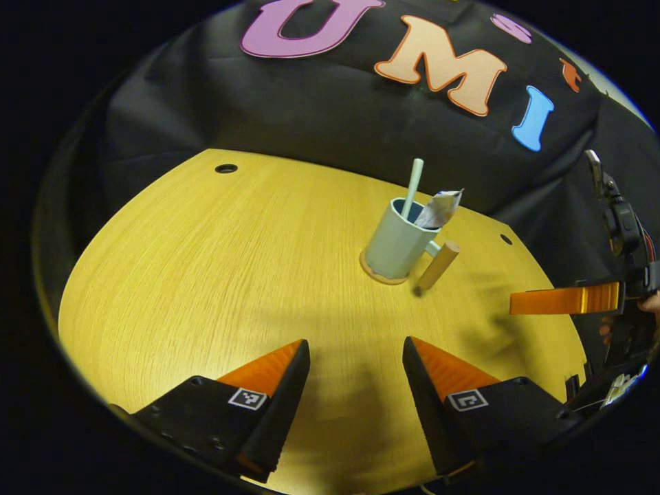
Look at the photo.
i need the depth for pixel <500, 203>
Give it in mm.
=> roughly 598 mm
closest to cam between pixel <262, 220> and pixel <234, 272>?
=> pixel <234, 272>
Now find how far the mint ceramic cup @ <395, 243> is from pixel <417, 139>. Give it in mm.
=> roughly 415 mm
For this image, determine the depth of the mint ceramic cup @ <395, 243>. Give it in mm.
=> roughly 268 mm
